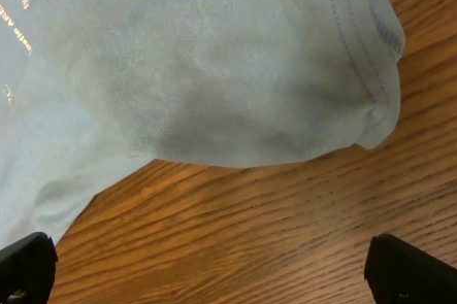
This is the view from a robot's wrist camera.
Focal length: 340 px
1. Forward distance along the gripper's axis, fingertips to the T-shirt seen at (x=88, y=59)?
13.1 cm
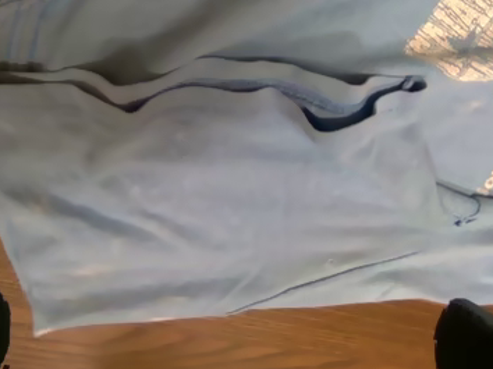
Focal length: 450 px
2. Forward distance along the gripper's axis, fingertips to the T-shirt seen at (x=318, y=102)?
11.4 cm
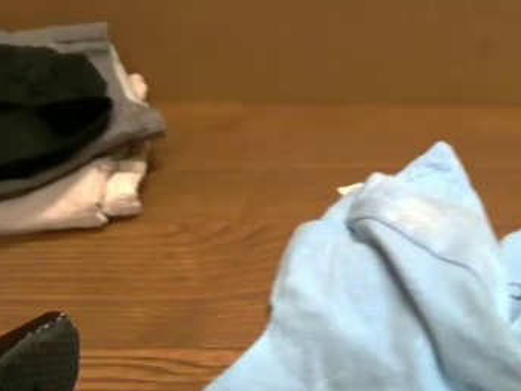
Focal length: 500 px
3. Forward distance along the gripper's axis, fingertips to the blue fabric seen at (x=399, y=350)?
12.2 cm
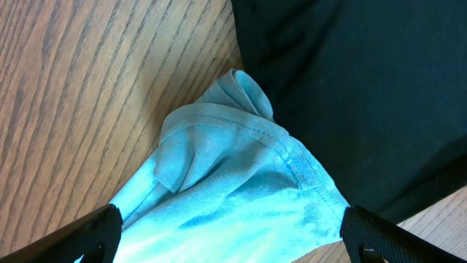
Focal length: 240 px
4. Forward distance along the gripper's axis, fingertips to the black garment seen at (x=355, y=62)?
10.4 cm
